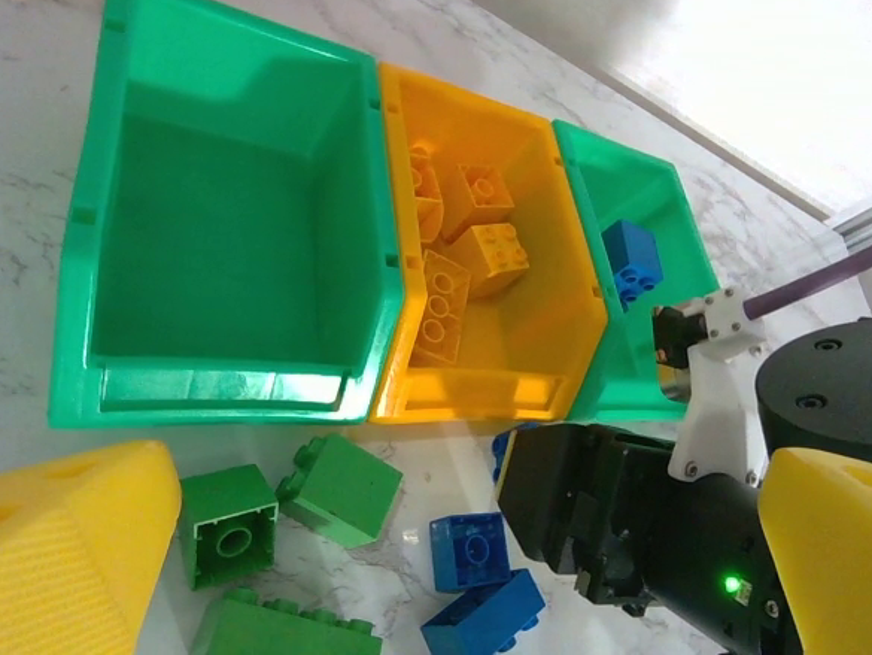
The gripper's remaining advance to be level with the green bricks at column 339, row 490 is 10 cm.
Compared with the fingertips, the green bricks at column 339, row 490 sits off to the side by 5 cm left.
